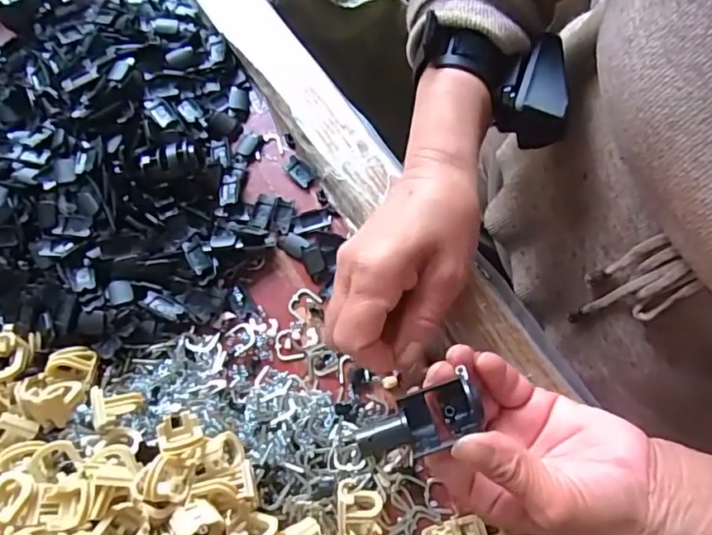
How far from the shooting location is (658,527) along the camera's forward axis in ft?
0.72

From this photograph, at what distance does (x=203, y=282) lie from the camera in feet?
1.13

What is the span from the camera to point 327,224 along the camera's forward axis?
0.36 m

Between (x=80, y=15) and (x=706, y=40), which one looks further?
(x=80, y=15)

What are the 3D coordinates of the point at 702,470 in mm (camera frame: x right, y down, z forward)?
(160, 94, 236)

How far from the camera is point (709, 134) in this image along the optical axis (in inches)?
7.86

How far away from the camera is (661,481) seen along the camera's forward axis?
22.8cm

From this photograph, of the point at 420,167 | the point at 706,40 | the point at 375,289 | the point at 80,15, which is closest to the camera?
the point at 706,40

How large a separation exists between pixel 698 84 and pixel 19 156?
0.38 m

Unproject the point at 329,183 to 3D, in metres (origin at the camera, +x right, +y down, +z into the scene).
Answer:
(-0.017, -0.056, 0.361)

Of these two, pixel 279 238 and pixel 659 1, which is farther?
pixel 279 238

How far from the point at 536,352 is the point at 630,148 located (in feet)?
0.41

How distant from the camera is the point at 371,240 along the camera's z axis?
0.26 meters

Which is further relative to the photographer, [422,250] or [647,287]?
[647,287]

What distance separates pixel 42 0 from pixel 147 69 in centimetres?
11.9

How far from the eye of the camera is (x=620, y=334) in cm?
32.8

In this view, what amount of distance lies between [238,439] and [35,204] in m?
0.19

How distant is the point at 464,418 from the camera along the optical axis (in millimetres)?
225

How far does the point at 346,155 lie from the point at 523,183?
127 mm

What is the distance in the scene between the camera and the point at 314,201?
1.194 ft

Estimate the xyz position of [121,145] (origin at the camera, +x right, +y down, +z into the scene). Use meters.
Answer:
(-0.149, -0.078, 0.358)

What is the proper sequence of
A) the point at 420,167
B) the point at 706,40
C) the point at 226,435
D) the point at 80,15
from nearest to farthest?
the point at 706,40
the point at 420,167
the point at 226,435
the point at 80,15

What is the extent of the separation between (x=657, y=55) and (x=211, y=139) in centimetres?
28.2
